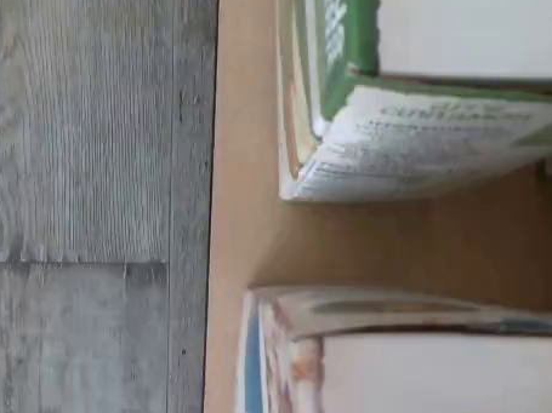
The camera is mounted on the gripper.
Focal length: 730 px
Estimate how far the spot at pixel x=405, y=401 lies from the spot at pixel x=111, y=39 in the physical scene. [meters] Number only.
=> 0.333
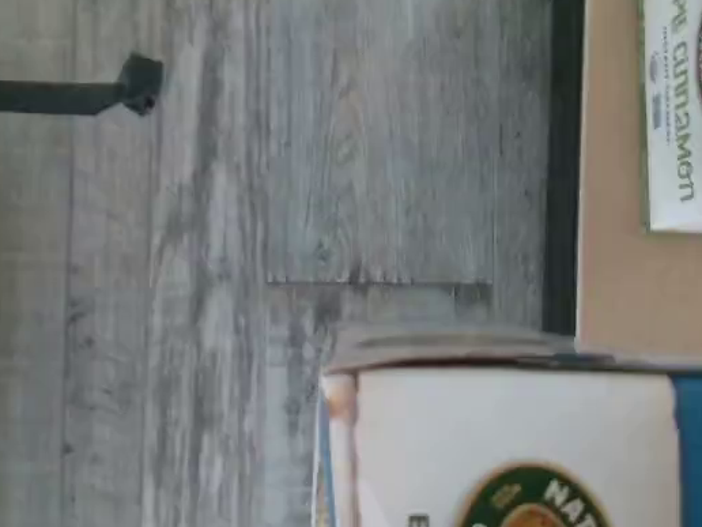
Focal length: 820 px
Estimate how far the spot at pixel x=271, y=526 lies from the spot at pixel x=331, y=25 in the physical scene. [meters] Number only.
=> 0.293
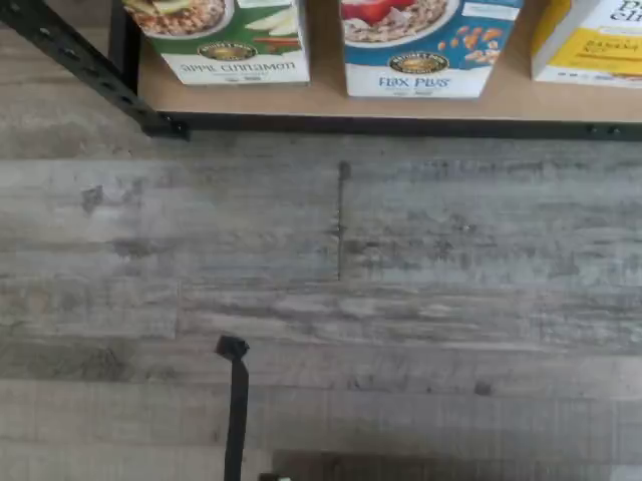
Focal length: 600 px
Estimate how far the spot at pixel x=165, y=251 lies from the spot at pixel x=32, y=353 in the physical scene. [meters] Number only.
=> 0.186
